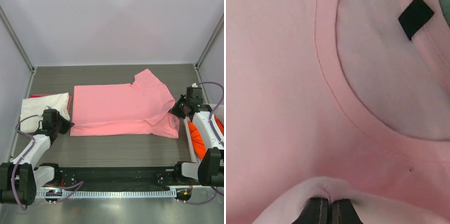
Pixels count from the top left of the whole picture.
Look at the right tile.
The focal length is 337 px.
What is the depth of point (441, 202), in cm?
24.3
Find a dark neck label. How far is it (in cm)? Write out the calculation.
Position in the image: (415, 17)
Opposite edges: (405, 9), (422, 26)
Apparent span = sqrt((422 - 405)**2 + (26 - 9)**2) = 24 px
True span ~ 1.5 cm
Depth = focal length * true span / apparent span = 337 * 1.5 / 24 = 21.1 cm
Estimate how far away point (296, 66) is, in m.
0.26
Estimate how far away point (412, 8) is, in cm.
21.0
